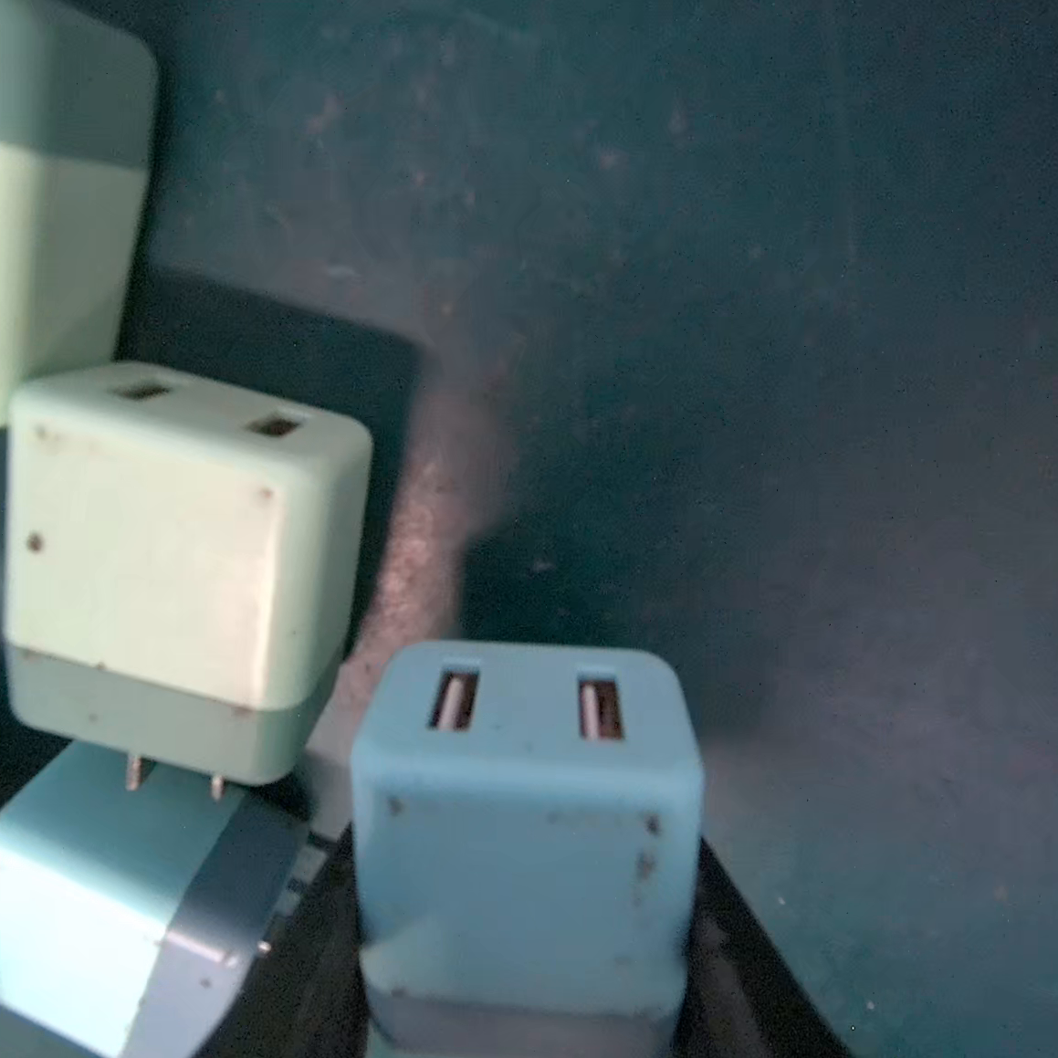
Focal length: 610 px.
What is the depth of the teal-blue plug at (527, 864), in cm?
7.0
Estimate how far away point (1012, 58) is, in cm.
7.6
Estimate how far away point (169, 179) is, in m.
0.09
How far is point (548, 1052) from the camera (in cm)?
7.5
